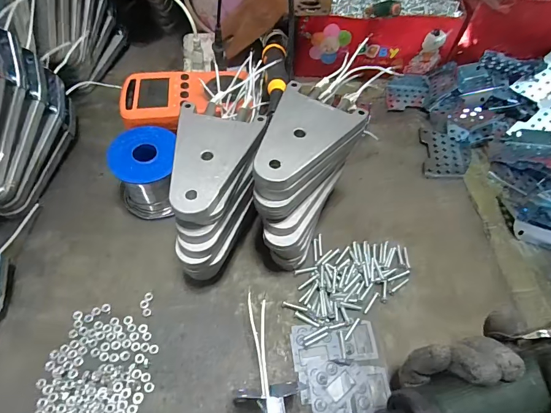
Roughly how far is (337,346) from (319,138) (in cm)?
16.6

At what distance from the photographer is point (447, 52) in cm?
46.6

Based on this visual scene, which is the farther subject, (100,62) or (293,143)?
(100,62)

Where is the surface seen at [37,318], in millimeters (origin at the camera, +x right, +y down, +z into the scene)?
(-190, 90, 286)

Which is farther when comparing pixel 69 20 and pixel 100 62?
pixel 100 62

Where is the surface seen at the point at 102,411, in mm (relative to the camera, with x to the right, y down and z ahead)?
(-122, 145, 253)

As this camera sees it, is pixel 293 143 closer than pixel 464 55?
Yes

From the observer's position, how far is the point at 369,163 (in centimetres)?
40.1

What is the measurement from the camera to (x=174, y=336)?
28.8 centimetres

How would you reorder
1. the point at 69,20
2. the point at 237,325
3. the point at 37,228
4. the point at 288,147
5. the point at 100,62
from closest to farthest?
the point at 288,147, the point at 237,325, the point at 37,228, the point at 69,20, the point at 100,62

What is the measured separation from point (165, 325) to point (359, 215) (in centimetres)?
20.7

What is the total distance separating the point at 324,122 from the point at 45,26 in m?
0.291

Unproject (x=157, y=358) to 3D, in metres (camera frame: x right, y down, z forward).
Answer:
(-0.091, 0.117, 0.277)

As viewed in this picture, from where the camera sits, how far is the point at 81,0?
382 millimetres

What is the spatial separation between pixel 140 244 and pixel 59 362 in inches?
4.26

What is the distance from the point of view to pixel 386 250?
1.114 feet

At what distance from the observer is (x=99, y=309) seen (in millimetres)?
293

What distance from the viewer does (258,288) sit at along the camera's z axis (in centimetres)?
31.6

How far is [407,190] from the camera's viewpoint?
382 mm

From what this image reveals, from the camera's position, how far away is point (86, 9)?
392mm

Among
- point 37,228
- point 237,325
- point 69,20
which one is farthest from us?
point 69,20

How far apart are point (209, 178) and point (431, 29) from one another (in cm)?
36.0

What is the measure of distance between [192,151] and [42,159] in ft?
0.580
